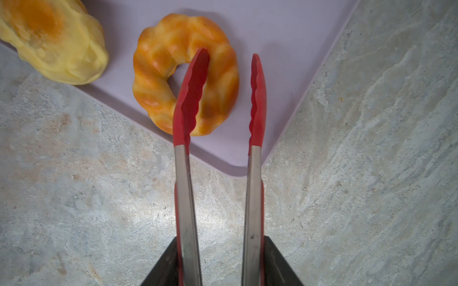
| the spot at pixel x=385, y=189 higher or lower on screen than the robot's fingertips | higher |
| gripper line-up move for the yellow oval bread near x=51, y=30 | 13 cm to the left, 11 cm up |
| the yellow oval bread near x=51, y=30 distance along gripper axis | 10 cm |
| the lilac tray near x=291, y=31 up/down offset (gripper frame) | 12 cm up |
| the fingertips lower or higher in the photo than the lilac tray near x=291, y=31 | lower |
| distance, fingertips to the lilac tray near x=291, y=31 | 20 cm |
